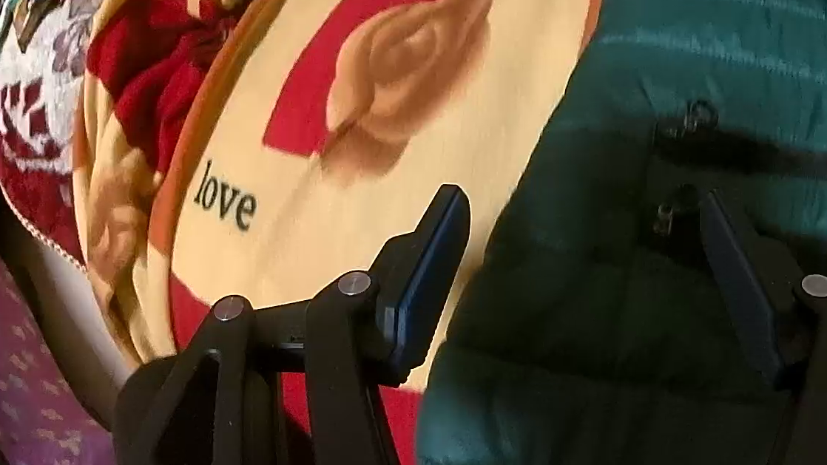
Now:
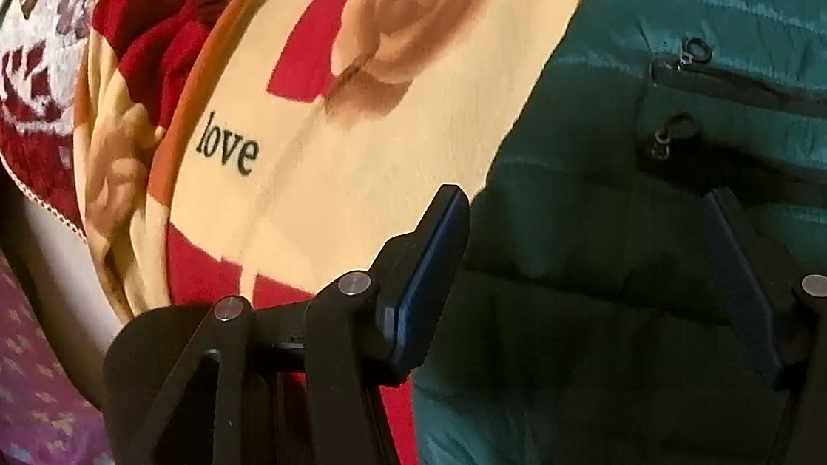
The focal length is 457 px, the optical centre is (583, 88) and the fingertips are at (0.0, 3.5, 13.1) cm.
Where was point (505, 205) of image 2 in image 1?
[503, 283]
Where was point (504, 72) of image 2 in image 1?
[502, 134]
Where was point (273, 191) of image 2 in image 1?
[272, 248]
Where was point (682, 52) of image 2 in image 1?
[687, 115]
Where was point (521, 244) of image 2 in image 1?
[519, 324]
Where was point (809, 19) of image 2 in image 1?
[819, 69]
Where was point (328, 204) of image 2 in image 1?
[327, 266]
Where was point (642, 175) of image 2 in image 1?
[643, 250]
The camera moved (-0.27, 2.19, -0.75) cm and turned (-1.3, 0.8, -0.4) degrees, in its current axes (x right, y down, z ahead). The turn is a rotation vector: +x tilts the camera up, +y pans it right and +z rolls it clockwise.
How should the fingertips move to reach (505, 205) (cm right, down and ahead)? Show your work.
Match in image 1: (503, 283)
Lens distortion: too large to triangulate
Depth by eye ~ 14.9 cm
Right of the camera = (x - centre x) * depth / focal length = (505 - 583) * 14.9 / 457 = -2.5 cm
Down from the camera = (y - centre y) * depth / focal length = (205 - 88) * 14.9 / 457 = 3.8 cm
From the fingertips = (right, down, depth) - fingertips = (-2.5, 3.8, 14.9) - (0.0, 3.5, 13.1) = (-2.5, 0.3, 1.8) cm
Between the fingers? no
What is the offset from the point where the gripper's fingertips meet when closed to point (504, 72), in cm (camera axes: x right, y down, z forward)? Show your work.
Match in image 1: (502, 134)
Lens distortion: small
Without the rotation = (502, 134) rotated by (1.3, -0.8, 0.4) degrees = (495, 123)
Shift in y = 123 - 72 = 51 px
Pixels from centre = 123 - 88 = 35 px
Depth = (focal length * move down - pixels from centre * move ahead) / shift = (457 * 2.19 - 35 * (-0.75)) / 51 = (1000.83 - (-26.25)) / 51 = 1027.08 / 51 = 20.1 cm
Right of the camera = (x - centre x) * depth / focal length = (504 - 583) * 20.1 / 457 = -3.5 cm
Down from the camera = (y - centre y) * depth / focal length = (72 - 88) * 20.1 / 457 = -0.7 cm
From the fingertips = (right, down, depth) - fingertips = (-3.5, -0.7, 20.1) - (0.0, 3.5, 13.1) = (-3.5, -4.2, 7.0) cm
Between the fingers? no
